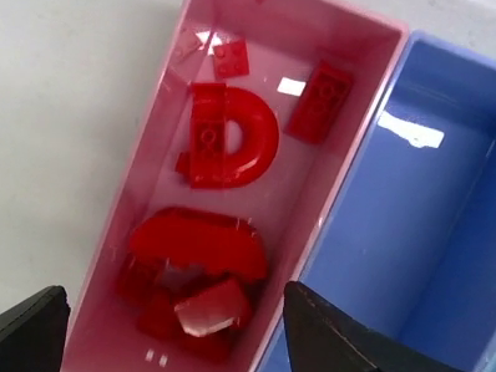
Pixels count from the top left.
Does shifting the purple-blue bin seen at <413, 253> leftward increase its distance from the gripper? no
Is the gripper's fingertip position short of the purple-blue bin seen at <413, 253> after moving 10cm forward? no
